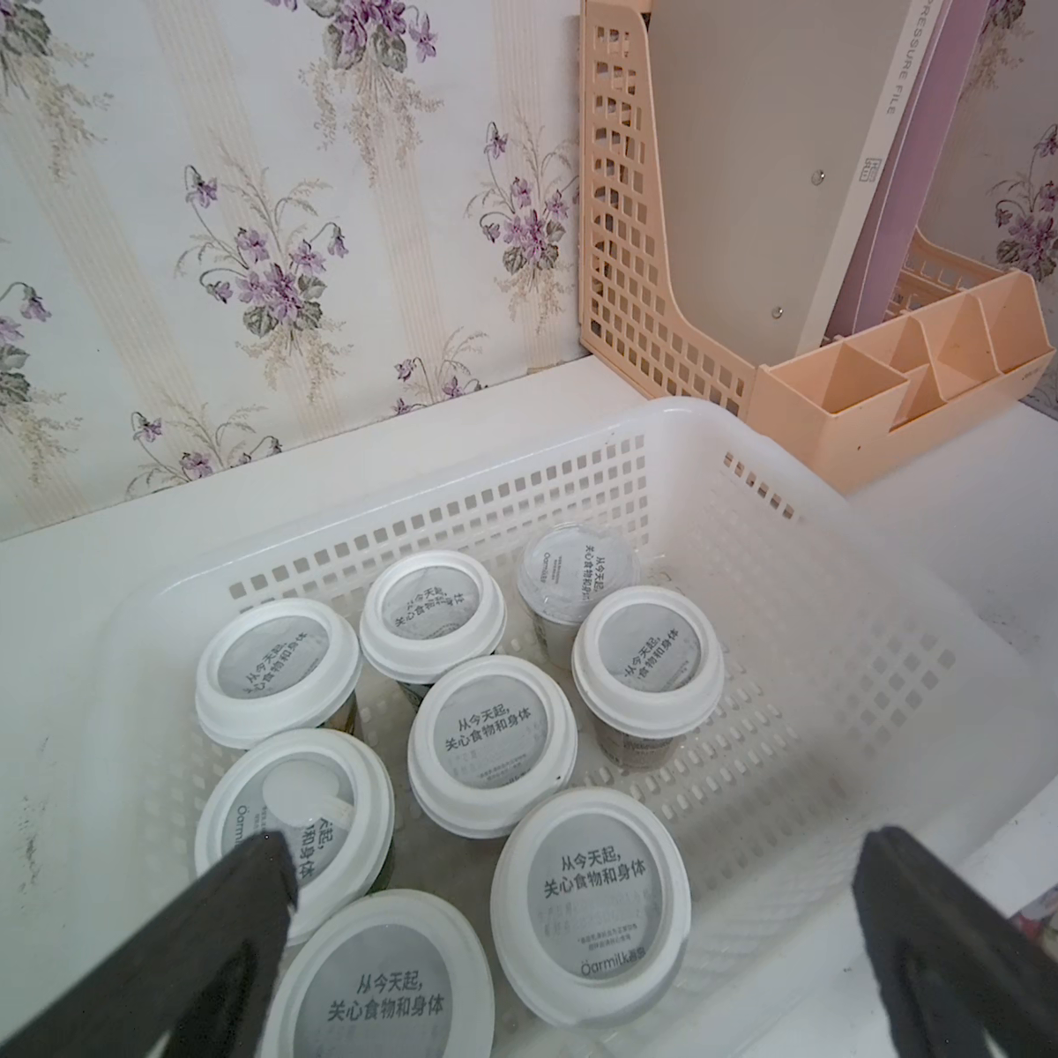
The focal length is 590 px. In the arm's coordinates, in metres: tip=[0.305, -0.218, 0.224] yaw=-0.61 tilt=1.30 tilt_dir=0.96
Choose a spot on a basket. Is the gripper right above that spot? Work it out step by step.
Basket: at (823, 584)
Spot straight below the gripper: (576, 1027)
Gap right in the image: about 0.136 m
Gap up in the image: about 0.183 m
Image right, in the arm's axes = (cos(yaw), sin(yaw)) = (cos(-0.61), sin(-0.61)) = (0.820, -0.573)
Image up, in the arm's axes = (-sin(yaw), cos(yaw)) = (0.573, 0.820)
Move = gap right * image right + gap up * image up = 0.136 * (0.820, -0.573) + 0.183 * (0.573, 0.820) = (0.216, 0.072) m
New position = tip + move = (0.305, -0.218) + (0.216, 0.072) = (0.521, -0.146) m
Distance to move = sqrt(0.216^2 + 0.072^2) = 0.228 m
Lined up (within 0.02 m)? 0.228 >= 0.02, so no
